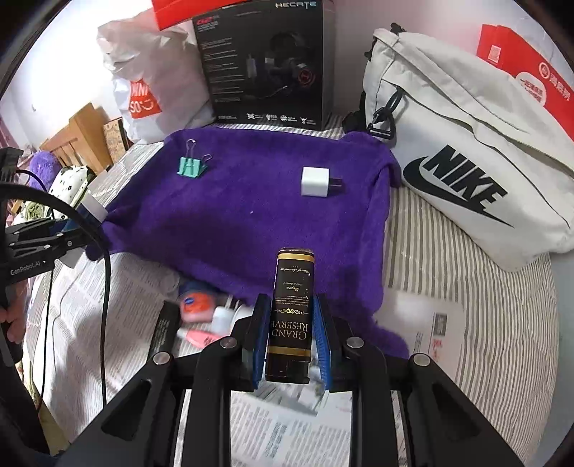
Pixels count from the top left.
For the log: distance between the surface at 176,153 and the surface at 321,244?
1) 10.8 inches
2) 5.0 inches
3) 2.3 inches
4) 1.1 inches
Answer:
1
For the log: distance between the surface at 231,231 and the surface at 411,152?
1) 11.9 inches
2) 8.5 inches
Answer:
2
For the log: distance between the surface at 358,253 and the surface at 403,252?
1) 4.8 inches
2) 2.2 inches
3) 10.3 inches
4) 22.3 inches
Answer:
2
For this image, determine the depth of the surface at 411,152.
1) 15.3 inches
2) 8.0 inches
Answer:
2
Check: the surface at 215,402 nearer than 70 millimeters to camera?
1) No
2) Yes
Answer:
2
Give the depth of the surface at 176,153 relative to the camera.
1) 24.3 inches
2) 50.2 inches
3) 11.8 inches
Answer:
3
